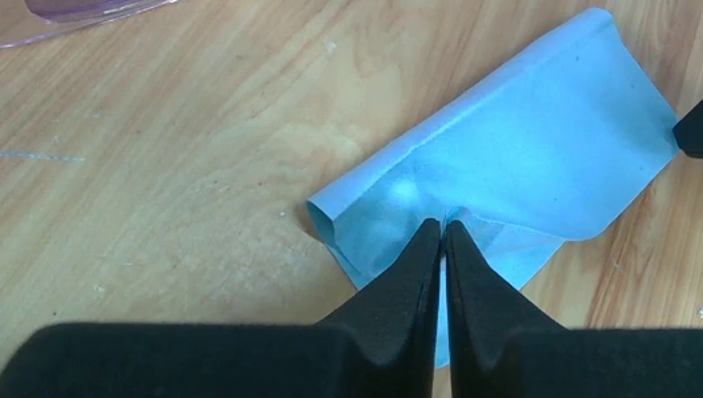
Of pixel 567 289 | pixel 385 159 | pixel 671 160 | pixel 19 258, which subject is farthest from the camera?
pixel 671 160

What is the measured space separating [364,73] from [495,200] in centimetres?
5.5

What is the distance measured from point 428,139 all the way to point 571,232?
59mm

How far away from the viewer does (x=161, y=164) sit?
5.88 inches

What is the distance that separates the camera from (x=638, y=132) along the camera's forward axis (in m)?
0.19

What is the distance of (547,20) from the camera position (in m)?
0.21

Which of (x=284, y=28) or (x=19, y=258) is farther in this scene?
(x=284, y=28)

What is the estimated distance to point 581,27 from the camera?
0.20 m

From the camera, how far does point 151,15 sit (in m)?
0.16

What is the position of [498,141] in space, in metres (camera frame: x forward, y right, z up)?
(0.173, 0.046, 0.018)

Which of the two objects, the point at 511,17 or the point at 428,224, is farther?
the point at 511,17

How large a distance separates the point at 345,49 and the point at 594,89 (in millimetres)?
88

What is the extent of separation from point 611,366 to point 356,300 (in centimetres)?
6.6

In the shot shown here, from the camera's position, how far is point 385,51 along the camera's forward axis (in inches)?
7.02

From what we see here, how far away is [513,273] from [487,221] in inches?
0.80

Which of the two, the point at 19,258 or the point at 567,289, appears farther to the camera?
the point at 567,289

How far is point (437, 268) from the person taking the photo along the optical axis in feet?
0.38

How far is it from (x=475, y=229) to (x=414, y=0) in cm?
7.9

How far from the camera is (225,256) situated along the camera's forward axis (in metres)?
0.15

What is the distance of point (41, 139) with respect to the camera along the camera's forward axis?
0.14m

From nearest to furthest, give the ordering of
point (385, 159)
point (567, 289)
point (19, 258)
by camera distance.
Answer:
point (19, 258) → point (385, 159) → point (567, 289)

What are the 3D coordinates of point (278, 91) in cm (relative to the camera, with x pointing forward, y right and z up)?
(16.3, -1.9, 3.0)

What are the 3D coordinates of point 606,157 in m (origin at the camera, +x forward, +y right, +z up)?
(0.185, 0.087, 0.014)
